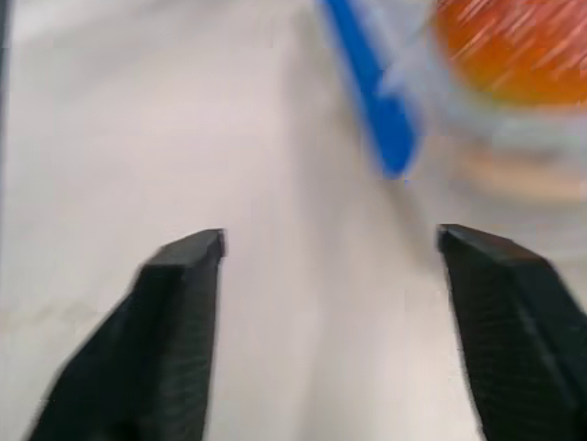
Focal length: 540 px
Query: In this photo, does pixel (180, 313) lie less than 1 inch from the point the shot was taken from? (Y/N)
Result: N
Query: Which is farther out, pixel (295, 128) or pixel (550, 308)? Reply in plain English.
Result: Looks like pixel (295, 128).
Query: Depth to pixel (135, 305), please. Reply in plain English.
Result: Estimated at 2.8 inches.
